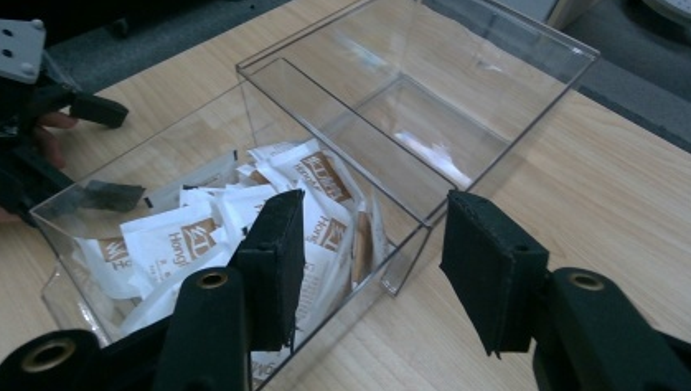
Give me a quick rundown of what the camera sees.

A clear plastic container with a divider is on a light wood-look table, with one section full of white and brown paper sachets and the other side mostly empty. Two black gripper fingers are in the foreground, and part of another black device with a hand by it shows at the left edge. Behind the table there's dark grey flooring.

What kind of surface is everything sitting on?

It's a light wood-grain tabletop.

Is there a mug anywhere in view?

No, there's no mug in view.

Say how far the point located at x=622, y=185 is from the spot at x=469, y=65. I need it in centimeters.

About 17.5 centimetres.

